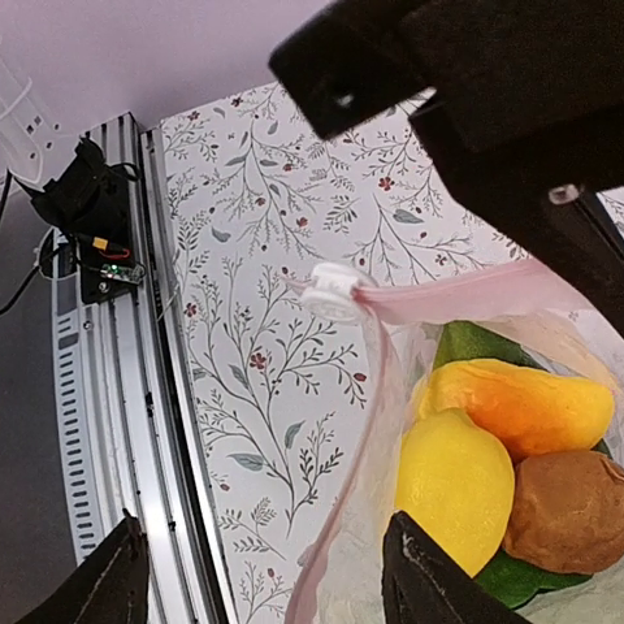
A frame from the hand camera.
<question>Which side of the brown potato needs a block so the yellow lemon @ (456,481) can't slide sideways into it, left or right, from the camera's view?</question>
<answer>left</answer>
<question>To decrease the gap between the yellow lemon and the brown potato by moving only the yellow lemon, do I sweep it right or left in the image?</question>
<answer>right</answer>
